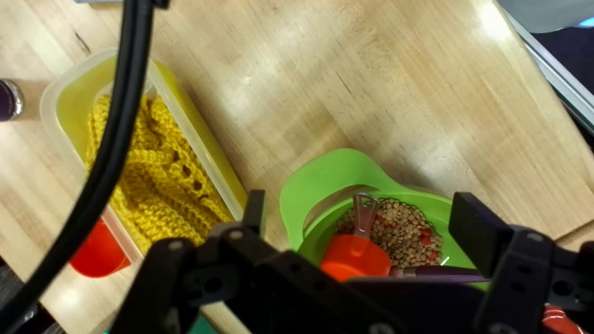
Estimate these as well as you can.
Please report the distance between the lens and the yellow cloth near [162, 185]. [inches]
11.6
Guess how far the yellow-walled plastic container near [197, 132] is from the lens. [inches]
11.6
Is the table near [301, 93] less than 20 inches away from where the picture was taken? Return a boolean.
True
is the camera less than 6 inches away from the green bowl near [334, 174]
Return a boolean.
False
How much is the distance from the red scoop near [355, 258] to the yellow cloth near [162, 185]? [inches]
7.0
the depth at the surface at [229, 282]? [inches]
4.5
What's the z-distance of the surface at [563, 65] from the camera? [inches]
18.7
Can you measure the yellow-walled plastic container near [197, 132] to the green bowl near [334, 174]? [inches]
4.9
